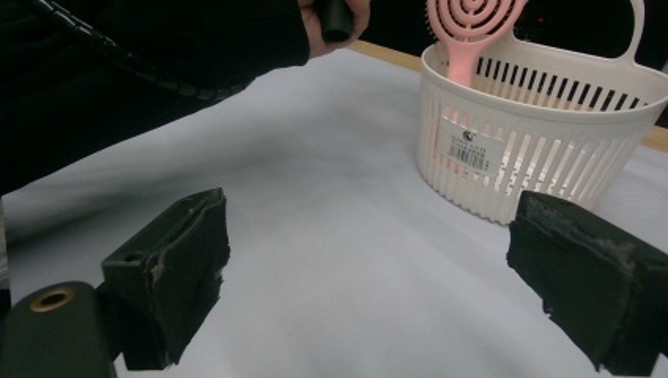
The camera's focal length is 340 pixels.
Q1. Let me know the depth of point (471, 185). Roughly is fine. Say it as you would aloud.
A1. ten inches

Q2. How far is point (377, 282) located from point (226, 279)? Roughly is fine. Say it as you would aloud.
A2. four inches

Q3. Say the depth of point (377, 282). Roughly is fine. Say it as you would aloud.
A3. nine inches

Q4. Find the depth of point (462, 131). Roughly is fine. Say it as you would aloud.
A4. nine inches

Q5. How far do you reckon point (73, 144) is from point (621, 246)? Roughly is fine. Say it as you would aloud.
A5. eleven inches

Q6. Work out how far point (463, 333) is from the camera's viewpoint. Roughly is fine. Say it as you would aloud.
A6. eight inches

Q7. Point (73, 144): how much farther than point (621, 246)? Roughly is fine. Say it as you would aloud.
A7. six inches

